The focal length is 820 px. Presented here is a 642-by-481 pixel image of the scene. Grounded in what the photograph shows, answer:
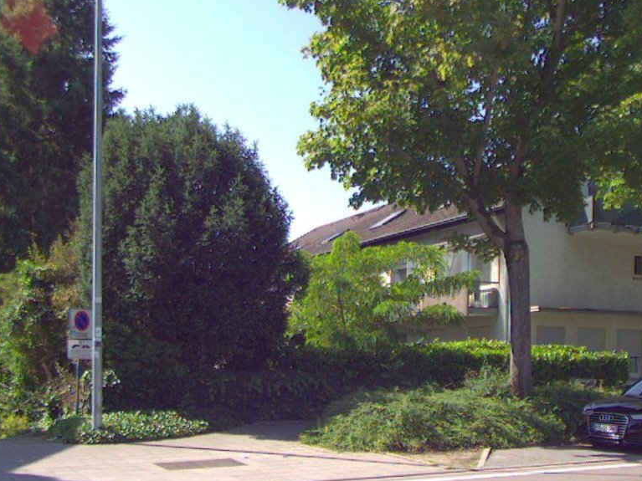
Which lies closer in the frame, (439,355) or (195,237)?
(195,237)

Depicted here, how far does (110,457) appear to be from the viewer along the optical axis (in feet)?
37.0

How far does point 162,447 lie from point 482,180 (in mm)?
9470

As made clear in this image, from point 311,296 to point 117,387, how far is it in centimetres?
692

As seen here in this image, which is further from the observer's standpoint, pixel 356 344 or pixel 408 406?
pixel 356 344

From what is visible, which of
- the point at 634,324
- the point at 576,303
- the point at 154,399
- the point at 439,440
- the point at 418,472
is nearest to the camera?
the point at 418,472

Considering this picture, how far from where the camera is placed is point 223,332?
17232 millimetres

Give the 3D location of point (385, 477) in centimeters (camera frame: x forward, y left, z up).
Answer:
(1043, -83, -293)

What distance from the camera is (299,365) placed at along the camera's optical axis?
61.2 feet

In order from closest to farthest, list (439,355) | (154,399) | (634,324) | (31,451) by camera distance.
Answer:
1. (31,451)
2. (154,399)
3. (439,355)
4. (634,324)

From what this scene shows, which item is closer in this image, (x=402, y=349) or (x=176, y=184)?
(x=176, y=184)

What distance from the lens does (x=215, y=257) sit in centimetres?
1624

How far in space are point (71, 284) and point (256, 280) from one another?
4.34m

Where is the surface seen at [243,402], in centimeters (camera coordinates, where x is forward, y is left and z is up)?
(1746, 170, -335)

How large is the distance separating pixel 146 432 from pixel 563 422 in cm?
833

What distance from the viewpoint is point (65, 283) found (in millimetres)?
17535

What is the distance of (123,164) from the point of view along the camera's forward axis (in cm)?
1680

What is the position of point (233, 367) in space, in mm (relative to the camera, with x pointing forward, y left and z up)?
(17319, 1885, -2601)

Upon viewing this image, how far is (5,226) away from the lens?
25.9 m

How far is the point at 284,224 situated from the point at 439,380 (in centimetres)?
450

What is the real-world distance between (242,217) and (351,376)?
4.67 metres

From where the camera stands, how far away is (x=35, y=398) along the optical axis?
22.4m

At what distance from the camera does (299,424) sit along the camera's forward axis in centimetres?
1602
